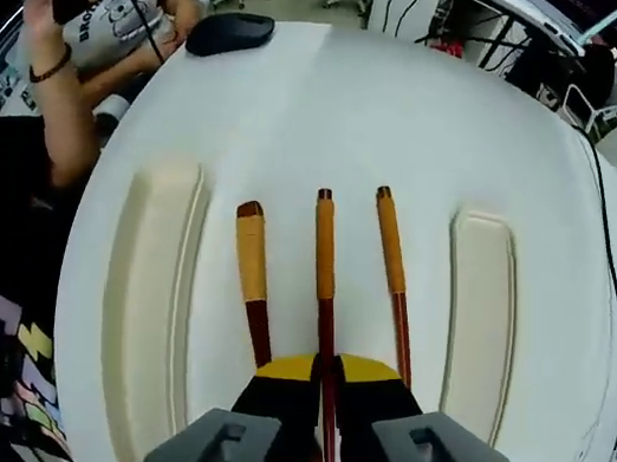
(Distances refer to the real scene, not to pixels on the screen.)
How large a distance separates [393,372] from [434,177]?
0.128 metres

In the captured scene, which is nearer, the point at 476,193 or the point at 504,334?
the point at 504,334

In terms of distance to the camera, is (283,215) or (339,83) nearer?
(283,215)

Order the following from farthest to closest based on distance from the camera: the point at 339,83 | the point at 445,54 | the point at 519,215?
the point at 445,54
the point at 339,83
the point at 519,215

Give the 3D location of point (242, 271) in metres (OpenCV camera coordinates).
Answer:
(-0.035, 0.021, 0.127)

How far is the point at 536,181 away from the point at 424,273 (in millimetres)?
161

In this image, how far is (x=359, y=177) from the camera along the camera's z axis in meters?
0.150

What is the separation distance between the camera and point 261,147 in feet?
0.517

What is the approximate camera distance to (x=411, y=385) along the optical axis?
0.111 metres

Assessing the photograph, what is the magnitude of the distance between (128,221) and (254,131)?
0.342 feet

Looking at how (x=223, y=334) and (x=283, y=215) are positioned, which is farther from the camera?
(x=283, y=215)

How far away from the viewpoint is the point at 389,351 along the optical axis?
0.118 m

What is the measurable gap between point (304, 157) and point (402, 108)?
0.094 m

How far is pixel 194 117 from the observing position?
0.169 metres

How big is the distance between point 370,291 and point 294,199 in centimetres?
6.8

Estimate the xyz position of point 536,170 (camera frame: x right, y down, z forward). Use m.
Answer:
(0.215, -0.062, 0.159)

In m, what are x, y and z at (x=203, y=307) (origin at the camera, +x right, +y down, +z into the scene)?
(-0.059, 0.042, 0.126)

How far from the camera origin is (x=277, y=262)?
5.26 inches

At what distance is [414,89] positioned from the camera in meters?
0.181

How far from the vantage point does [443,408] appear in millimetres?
102

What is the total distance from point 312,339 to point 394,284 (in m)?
0.053

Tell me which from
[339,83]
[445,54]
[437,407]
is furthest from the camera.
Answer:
[445,54]

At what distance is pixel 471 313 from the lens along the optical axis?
0.396 ft
